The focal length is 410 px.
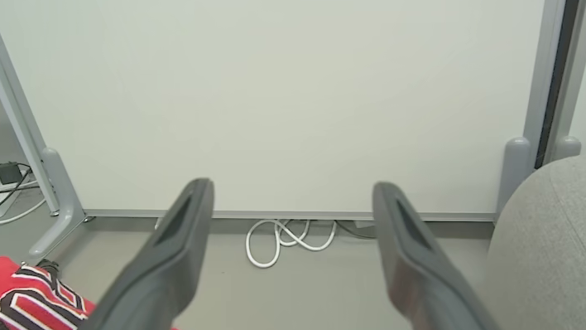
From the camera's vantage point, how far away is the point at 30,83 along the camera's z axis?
2.690ft

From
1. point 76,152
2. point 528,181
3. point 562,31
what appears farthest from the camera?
point 76,152

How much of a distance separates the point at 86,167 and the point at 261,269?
0.459m

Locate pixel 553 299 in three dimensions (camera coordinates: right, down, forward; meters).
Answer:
(0.213, 0.110, 0.321)

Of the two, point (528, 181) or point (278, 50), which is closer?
point (528, 181)

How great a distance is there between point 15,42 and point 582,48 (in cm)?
100.6

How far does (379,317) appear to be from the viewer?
691mm

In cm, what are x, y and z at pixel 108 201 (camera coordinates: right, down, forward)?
(-43.3, 8.5, 94.3)

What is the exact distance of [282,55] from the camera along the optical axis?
700mm

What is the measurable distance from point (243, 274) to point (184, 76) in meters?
0.406

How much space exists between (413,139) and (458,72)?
5.46 inches

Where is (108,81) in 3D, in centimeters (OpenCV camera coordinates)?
(-36.1, -16.2, 78.5)

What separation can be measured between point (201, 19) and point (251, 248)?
47.8cm

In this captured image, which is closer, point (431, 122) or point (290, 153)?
point (431, 122)

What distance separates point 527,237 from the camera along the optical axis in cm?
39.6

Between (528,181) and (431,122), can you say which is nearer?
(528,181)

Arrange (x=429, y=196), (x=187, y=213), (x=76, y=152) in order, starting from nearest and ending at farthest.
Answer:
(x=187, y=213), (x=429, y=196), (x=76, y=152)

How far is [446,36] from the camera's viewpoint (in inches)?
25.14

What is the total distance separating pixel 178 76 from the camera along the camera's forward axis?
2.477 ft

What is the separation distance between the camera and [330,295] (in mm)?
746

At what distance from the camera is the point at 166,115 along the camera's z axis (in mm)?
800

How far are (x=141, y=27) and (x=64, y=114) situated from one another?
0.919 ft

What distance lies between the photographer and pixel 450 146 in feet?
2.388
